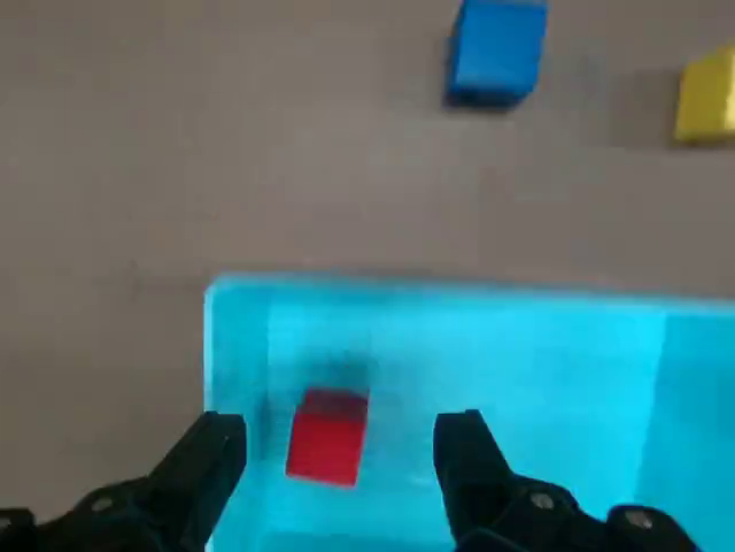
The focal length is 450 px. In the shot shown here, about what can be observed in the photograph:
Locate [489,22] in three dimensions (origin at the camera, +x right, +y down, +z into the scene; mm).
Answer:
(68, -148, 252)

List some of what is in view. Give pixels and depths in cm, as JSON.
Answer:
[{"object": "red block", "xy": [329, 434], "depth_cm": 29.2}, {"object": "box floor", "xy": [517, 345], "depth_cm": 33.2}]

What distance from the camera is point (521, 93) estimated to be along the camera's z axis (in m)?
0.269

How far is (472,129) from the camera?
1.014ft

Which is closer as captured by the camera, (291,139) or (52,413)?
(291,139)

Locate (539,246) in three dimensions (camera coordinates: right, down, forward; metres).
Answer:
(0.122, -0.025, 0.322)

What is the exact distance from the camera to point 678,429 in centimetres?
31.1

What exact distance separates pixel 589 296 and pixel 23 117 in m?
0.426

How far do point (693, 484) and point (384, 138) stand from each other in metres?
0.314

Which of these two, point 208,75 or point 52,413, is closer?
point 208,75

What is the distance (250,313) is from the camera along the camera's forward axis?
0.295 meters

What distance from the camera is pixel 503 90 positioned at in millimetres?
265

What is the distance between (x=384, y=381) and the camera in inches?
13.31

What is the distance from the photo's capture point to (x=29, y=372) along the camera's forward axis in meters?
0.342

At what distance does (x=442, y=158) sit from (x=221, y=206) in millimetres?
162

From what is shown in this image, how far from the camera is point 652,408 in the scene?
33.6 centimetres

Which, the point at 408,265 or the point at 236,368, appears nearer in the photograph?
the point at 236,368

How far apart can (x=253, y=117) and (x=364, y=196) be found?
0.310 feet
